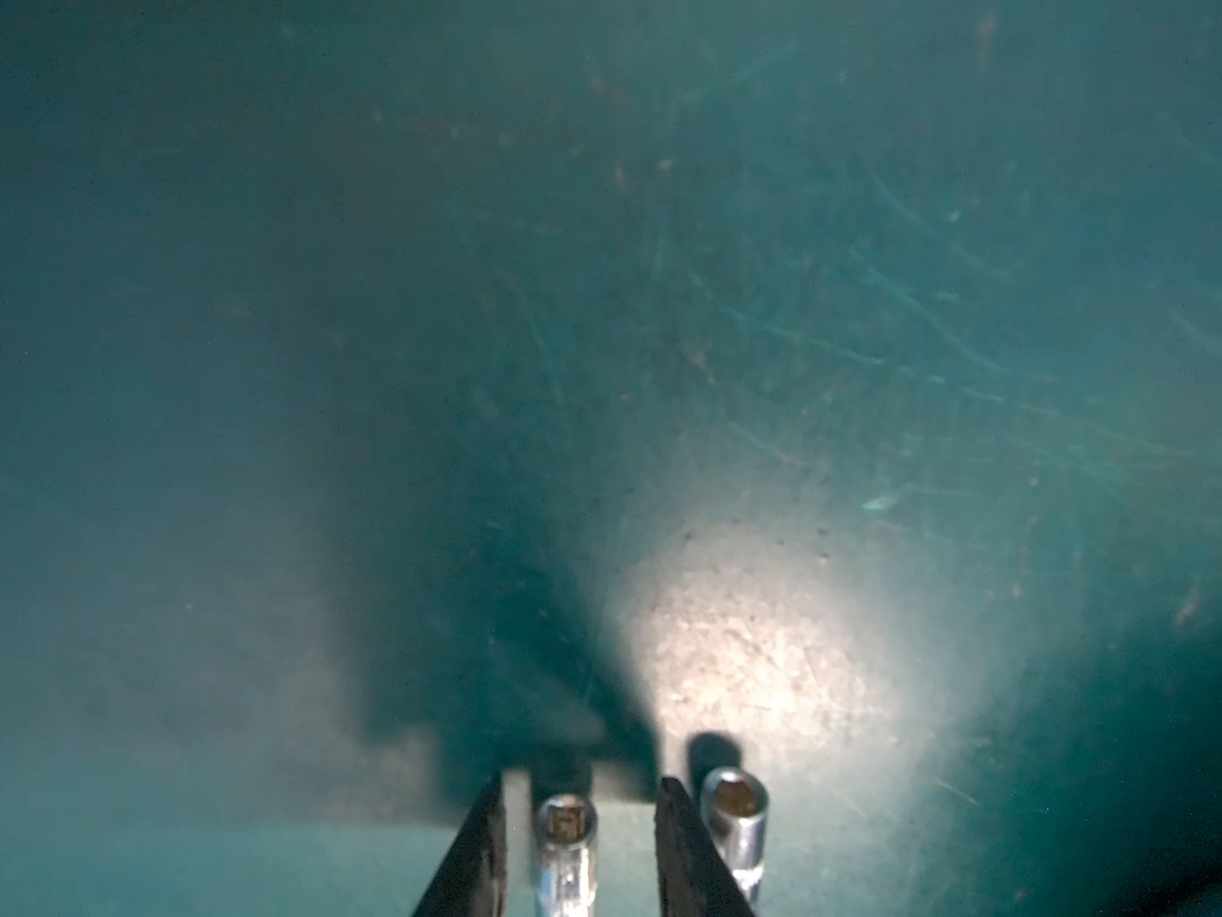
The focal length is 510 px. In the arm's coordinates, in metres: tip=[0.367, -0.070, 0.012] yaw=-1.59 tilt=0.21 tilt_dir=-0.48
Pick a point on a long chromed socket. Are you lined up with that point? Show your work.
Long chromed socket: pixel (567, 813)
Going straight down, the gripper lands at: (584, 768)
Error right in the image ≈ -0.003 m
Error up in the image ≈ -0.004 m
Image right, in the arm's axes = (cos(yaw), sin(yaw)) = (cos(-1.59), sin(-1.59)) = (-0.019, -1.000)
Image up, in the arm's axes = (-sin(yaw), cos(yaw)) = (1.000, -0.019)
Move = error right × image right + error up × image up = -0.003 × (-0.019, -1.000) + (-0.004) × (1.000, -0.019) = (-0.004, 0.003) m
New position = tip + move = (0.367, -0.070) + (-0.004, 0.003) = (0.363, -0.067) m
Length of the move = √((-0.004)² + 0.003²) = 0.005 m
Lined up (within 0.02 m)? 0.005 < 0.02, so yes
